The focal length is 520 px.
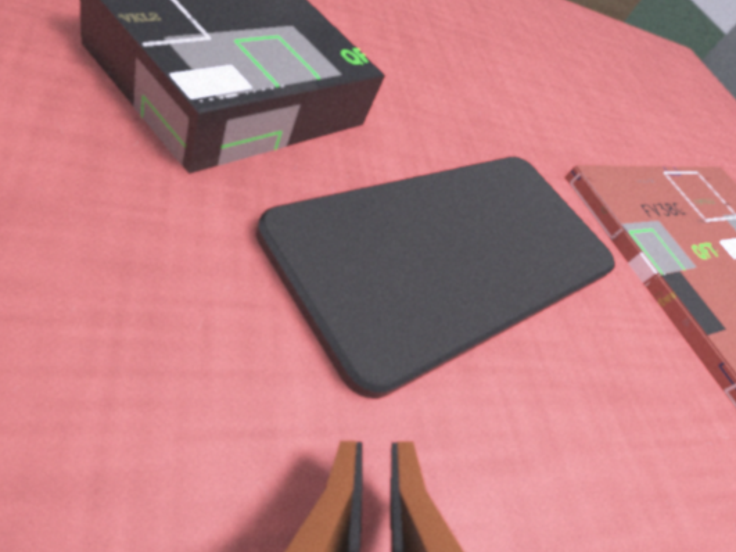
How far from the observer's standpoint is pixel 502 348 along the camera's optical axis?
0.196m

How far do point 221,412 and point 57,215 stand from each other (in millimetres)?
80

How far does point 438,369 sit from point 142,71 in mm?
147

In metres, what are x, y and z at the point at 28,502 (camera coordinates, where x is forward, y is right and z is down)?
(0.117, -0.075, 0.050)

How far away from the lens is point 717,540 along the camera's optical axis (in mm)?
180

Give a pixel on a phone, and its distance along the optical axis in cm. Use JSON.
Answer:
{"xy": [428, 266], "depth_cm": 19.5}

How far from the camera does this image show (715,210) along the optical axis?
0.317 meters

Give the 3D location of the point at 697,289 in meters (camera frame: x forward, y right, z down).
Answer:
(0.255, 0.164, 0.007)

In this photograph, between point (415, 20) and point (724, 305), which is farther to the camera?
point (415, 20)

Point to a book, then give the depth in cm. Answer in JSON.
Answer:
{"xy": [725, 296], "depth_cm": 26.1}

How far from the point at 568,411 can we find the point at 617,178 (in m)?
0.162

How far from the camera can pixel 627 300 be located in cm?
24.4

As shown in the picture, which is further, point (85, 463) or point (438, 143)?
point (438, 143)

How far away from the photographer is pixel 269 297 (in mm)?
171

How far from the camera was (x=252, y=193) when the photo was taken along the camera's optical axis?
0.196 m

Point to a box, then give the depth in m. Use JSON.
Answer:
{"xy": [225, 61], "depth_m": 0.188}

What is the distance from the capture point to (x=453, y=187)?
231 millimetres

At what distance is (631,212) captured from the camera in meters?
0.275

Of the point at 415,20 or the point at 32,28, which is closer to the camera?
the point at 32,28

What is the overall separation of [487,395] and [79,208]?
0.147 meters
